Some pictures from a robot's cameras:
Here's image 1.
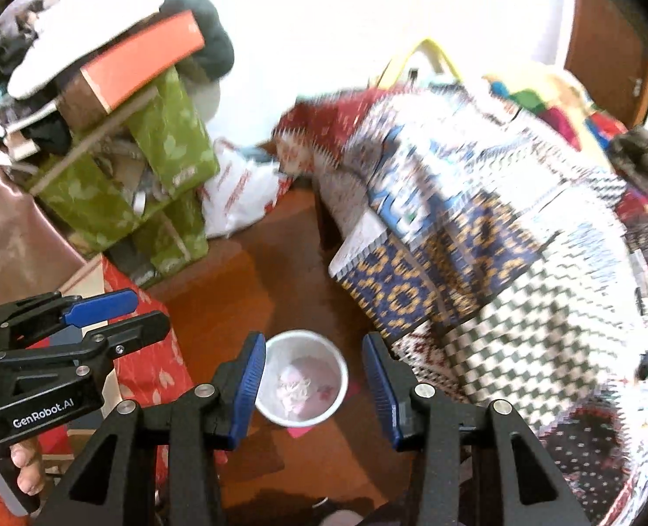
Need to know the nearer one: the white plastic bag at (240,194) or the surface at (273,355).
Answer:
The surface at (273,355)
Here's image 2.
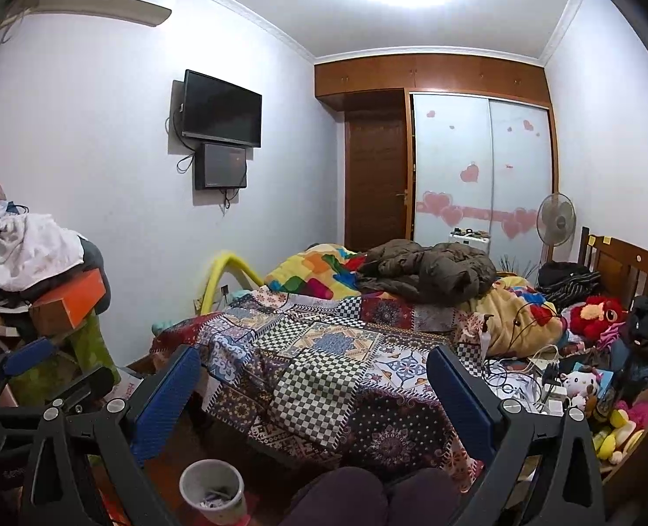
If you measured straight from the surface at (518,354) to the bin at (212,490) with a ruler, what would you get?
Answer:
45.7in
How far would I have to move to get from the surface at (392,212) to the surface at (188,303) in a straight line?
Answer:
99.5in
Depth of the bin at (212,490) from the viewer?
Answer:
22.7in
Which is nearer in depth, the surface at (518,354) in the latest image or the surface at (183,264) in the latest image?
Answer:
The surface at (518,354) in the latest image
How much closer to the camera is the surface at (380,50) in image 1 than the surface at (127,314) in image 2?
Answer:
8.3in
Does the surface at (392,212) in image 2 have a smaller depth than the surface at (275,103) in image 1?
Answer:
No
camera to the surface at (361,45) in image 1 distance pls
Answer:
33.5in
